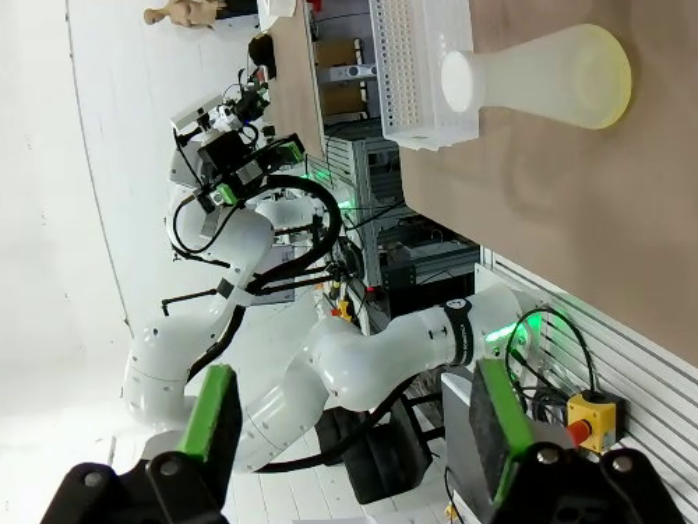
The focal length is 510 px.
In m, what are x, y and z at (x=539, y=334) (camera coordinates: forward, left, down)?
(0.875, -0.349, 0.134)

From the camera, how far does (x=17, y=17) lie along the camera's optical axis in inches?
116.20

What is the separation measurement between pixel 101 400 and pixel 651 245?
3967mm

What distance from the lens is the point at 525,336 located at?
0.891 m

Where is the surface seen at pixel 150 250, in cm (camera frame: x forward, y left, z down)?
(385.3, 160.2, -8.4)

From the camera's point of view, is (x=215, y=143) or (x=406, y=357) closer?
(x=215, y=143)

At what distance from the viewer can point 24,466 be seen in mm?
2844

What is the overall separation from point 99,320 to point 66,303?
1.061ft

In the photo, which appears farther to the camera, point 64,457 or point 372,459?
point 64,457

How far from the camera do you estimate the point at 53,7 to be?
9.946ft

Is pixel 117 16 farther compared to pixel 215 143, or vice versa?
pixel 117 16

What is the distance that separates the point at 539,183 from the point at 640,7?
26.1 centimetres

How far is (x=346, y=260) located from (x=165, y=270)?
7.561 feet

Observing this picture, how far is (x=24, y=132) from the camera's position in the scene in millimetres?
3245

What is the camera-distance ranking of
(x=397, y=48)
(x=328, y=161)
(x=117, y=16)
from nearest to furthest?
(x=397, y=48) < (x=328, y=161) < (x=117, y=16)

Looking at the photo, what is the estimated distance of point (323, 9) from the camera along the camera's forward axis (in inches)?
137.02

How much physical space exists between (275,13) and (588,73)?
1760mm

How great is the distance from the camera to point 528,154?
0.589 metres

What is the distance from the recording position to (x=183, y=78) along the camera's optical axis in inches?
138.80

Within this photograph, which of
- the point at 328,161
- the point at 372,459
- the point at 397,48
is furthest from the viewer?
the point at 372,459

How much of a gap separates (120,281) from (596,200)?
3.987 m

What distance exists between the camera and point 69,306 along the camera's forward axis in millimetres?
3756

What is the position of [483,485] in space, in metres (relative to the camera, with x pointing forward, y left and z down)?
(1.087, -0.320, 0.528)
